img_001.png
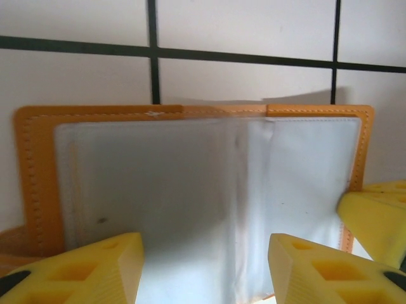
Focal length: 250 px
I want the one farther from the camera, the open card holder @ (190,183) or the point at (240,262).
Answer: The point at (240,262).
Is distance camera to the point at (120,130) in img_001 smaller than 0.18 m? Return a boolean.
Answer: True
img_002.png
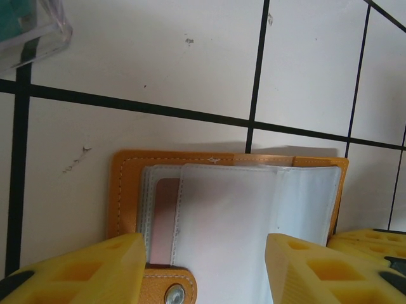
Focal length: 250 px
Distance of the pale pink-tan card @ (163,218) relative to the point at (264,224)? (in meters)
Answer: 0.055 m.
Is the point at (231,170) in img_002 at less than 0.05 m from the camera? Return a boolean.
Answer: False
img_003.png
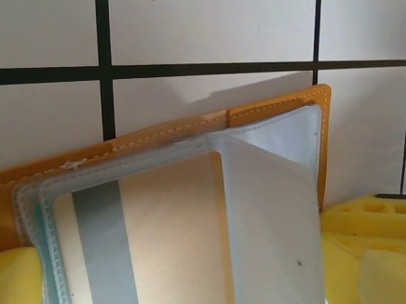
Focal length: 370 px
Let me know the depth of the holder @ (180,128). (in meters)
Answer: 0.120 m.
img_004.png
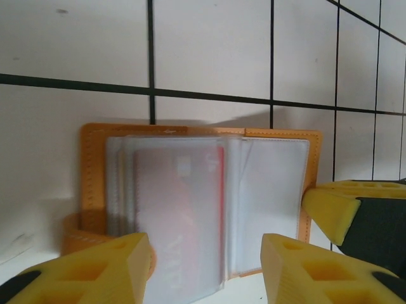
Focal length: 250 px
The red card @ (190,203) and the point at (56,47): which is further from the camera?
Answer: The red card @ (190,203).
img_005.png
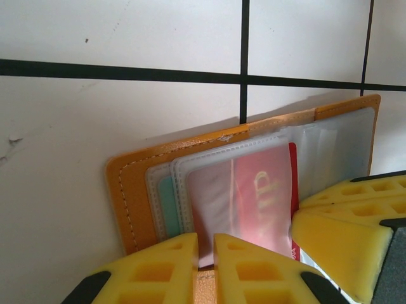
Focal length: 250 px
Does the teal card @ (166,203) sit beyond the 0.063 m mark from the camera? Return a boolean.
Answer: True
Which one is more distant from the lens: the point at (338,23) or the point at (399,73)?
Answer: The point at (399,73).
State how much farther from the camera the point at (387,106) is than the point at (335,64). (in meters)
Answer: 0.043 m.
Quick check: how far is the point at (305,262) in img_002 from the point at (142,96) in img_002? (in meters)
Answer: 0.081 m.
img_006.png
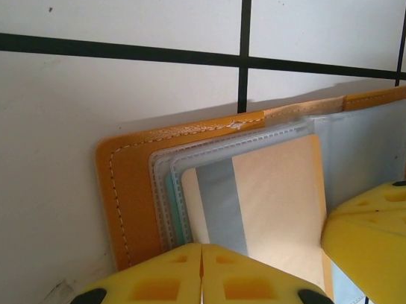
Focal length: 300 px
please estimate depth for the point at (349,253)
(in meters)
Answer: 0.108 m.
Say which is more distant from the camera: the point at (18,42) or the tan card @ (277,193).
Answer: The tan card @ (277,193).
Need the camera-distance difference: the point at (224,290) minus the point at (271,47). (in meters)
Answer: -0.040 m.
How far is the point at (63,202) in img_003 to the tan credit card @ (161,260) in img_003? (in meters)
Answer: 0.038 m.
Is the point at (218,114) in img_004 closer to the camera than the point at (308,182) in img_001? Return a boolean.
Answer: False
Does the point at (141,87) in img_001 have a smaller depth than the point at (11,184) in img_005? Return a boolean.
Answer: False
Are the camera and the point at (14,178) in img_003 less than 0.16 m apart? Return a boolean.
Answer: True
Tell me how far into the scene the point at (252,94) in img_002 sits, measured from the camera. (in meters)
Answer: 0.131 m.
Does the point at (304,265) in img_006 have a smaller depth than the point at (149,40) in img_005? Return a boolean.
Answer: False
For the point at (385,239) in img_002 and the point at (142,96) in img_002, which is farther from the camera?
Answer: The point at (385,239) in img_002.
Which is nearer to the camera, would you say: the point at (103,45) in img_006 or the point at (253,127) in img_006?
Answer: The point at (103,45) in img_006.
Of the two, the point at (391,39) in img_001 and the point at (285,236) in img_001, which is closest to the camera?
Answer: The point at (285,236) in img_001.
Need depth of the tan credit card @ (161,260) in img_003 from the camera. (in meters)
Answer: 0.116 m.
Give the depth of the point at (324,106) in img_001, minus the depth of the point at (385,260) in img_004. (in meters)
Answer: -0.020 m.
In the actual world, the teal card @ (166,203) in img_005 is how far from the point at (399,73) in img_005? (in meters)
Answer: 0.198 m.
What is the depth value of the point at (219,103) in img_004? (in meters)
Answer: 0.163 m.
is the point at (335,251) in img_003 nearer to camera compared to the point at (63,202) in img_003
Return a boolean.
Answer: False
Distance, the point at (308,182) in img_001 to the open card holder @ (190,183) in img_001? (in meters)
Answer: 0.065 m.
